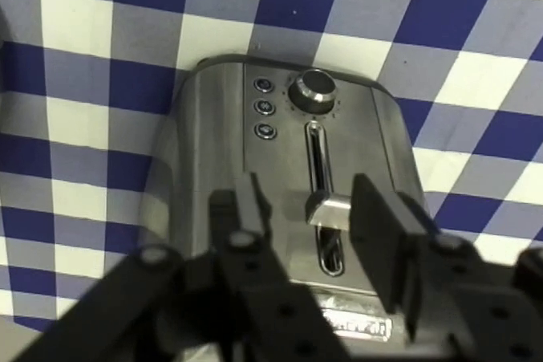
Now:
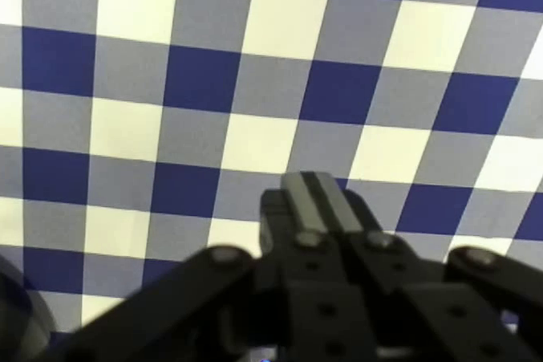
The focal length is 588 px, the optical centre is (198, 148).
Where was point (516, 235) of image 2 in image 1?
out of view
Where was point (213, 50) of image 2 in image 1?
out of view
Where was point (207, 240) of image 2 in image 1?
out of view
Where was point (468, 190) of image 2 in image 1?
out of view
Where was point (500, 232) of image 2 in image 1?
out of view
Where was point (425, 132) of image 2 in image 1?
out of view
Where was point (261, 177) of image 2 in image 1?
out of view
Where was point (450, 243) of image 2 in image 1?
out of view
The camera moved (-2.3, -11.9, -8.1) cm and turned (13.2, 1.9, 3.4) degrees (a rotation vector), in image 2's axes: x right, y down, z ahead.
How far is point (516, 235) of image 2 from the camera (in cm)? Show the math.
In image 1: out of view, so can't triangulate
Depth ≈ 42.7 cm
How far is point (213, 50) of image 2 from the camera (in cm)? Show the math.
In image 1: out of view, so can't triangulate
Depth ≈ 35.9 cm
